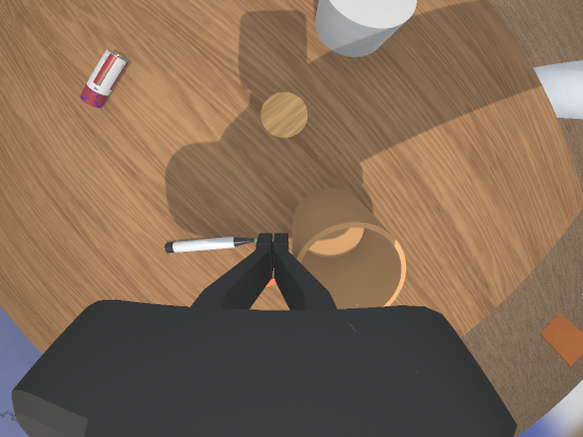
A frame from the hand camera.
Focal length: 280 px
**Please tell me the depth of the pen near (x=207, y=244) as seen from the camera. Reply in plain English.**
I'd estimate 24.2 centimetres.

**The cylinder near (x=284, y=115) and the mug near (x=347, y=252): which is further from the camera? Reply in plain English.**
The mug lies farther out.

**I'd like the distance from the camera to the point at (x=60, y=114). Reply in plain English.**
Looks like 21.3 centimetres.

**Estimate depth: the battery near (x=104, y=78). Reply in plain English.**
Its depth is about 18.5 centimetres.

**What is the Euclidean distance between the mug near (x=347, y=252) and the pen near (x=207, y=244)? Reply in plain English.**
~12.6 centimetres

